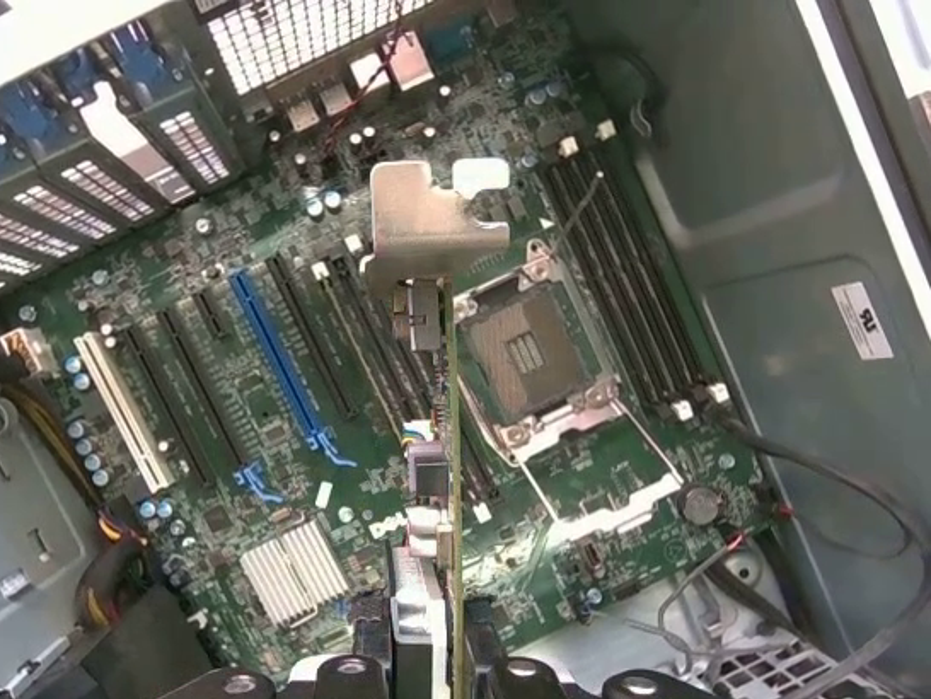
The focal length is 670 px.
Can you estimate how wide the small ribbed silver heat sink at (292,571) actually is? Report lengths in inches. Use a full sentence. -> From the image, the width of the small ribbed silver heat sink at (292,571) is estimated at 1.7 in.
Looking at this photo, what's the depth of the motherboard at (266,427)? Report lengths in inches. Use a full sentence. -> The camera sees the motherboard at (266,427) at a depth of 13.7 in.
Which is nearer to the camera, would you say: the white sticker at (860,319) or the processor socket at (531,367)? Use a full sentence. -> Between the white sticker at (860,319) and the processor socket at (531,367), the one that comes first in depth is the white sticker.
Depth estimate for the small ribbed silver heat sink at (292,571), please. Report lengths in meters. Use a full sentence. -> From the viewpoint of this photo, the small ribbed silver heat sink at (292,571) is 0.348 m away.
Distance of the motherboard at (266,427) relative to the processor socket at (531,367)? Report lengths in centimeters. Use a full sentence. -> The vector from the processor socket at (531,367) to the motherboard at (266,427) has a length of 14.0 cm.
